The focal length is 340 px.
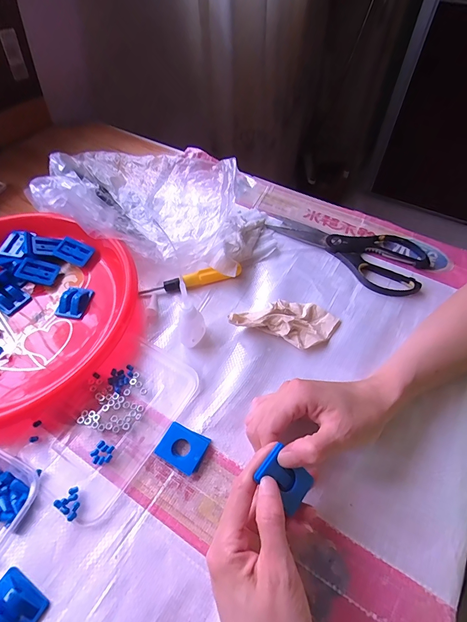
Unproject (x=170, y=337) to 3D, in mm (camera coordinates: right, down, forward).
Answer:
(-74, 31, 399)

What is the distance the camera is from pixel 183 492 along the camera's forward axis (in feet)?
1.002

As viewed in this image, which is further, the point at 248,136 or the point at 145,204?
the point at 248,136

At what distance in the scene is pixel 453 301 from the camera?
0.367 m

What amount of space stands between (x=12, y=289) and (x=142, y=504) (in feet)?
0.999

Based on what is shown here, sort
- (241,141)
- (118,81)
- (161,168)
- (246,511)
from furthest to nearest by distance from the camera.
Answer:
1. (241,141)
2. (118,81)
3. (161,168)
4. (246,511)

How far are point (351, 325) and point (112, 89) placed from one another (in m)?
1.114

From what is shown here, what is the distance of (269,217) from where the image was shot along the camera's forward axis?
0.509 m

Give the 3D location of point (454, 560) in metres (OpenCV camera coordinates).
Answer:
(0.178, 0.201, 0.273)

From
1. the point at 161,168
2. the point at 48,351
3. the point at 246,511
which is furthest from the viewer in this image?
the point at 161,168

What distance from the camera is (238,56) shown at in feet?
3.278

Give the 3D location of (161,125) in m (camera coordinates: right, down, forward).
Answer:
(-0.243, -0.628, 1.144)

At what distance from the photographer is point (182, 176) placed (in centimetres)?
46.0

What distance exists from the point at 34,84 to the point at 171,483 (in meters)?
0.733

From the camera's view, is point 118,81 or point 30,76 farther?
point 118,81

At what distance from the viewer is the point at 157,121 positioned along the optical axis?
1138 mm

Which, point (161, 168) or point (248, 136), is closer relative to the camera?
point (161, 168)

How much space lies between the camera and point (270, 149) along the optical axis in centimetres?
132.3

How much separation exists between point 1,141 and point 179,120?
0.616m

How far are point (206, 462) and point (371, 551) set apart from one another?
0.154 meters

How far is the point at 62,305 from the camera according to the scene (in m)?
0.415

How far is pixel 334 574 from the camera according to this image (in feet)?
0.881

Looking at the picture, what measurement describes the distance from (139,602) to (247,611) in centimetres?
10.9
